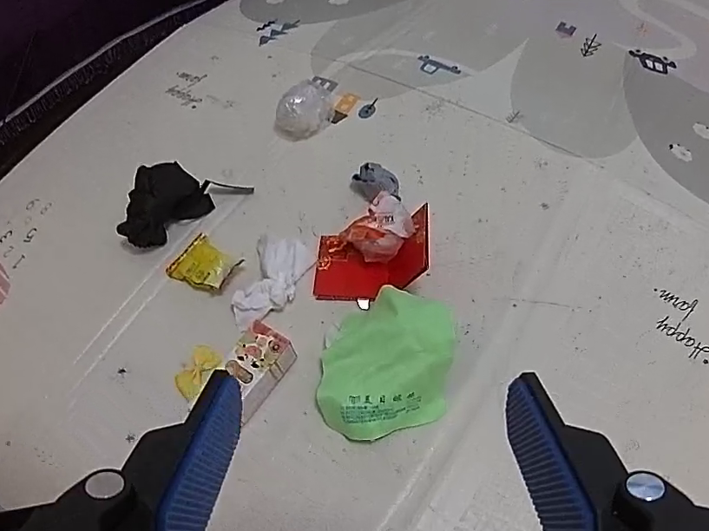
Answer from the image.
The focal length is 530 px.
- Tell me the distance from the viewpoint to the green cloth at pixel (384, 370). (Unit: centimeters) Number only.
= 50.3
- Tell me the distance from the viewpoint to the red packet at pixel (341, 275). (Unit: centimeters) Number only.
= 60.7
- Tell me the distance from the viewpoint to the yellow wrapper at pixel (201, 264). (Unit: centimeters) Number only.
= 58.9
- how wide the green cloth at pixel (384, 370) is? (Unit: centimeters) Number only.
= 12.6
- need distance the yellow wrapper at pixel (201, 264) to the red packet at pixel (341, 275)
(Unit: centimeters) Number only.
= 16.1
